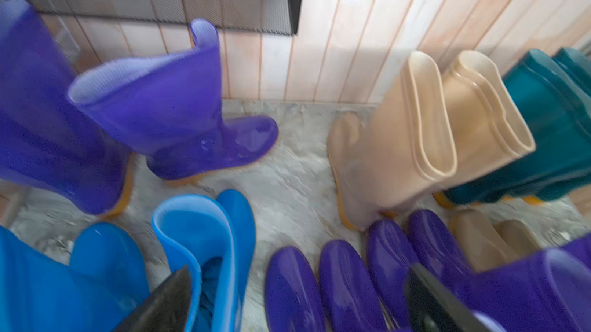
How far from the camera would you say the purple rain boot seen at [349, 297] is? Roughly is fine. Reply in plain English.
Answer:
It's about 344 mm away.
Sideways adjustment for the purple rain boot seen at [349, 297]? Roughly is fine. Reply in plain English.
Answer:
That's 72 mm to the right.
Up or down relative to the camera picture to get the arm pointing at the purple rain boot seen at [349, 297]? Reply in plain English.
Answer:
It's down.
